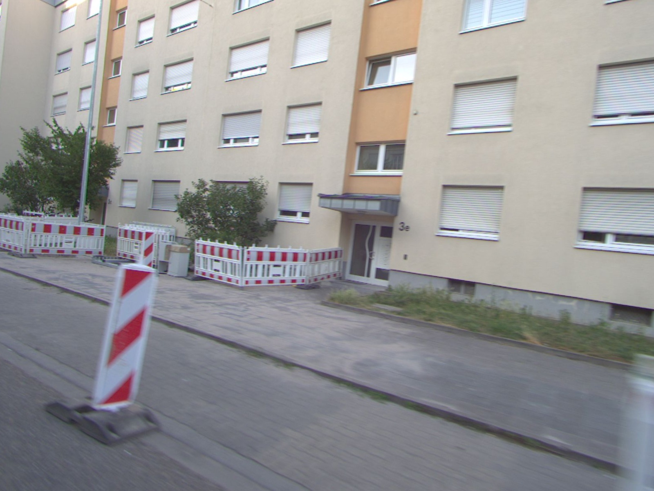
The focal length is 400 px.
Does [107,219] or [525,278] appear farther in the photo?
[107,219]

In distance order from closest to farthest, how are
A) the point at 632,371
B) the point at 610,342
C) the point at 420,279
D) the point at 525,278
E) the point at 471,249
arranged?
1. the point at 632,371
2. the point at 610,342
3. the point at 525,278
4. the point at 471,249
5. the point at 420,279

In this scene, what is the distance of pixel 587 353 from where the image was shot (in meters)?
6.52

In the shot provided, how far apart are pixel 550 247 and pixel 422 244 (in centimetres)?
336

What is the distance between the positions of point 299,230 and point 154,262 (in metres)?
4.80

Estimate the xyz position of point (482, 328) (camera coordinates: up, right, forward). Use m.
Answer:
(-1.56, 3.02, 7.65)

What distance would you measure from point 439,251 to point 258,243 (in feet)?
22.5

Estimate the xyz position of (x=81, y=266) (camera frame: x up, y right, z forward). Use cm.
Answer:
(-58, -700, 1193)

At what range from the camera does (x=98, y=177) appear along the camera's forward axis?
18.3 metres

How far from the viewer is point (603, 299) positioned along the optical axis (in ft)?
28.9

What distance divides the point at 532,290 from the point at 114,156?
17.8 m

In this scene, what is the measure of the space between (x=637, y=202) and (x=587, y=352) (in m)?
4.20

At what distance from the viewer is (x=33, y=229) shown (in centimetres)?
1244

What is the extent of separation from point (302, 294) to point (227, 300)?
2.51 meters

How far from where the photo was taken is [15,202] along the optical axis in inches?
958

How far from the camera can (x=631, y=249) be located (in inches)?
343

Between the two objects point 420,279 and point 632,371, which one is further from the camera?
point 420,279

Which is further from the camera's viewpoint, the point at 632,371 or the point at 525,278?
the point at 525,278

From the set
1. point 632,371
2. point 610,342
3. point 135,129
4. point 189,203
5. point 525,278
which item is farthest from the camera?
point 135,129

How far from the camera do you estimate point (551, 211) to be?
9.59m

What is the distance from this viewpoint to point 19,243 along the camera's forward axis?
1242cm

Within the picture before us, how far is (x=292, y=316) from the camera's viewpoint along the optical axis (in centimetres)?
782

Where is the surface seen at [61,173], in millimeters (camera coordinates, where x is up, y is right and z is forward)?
(2797, -10749, 17034)
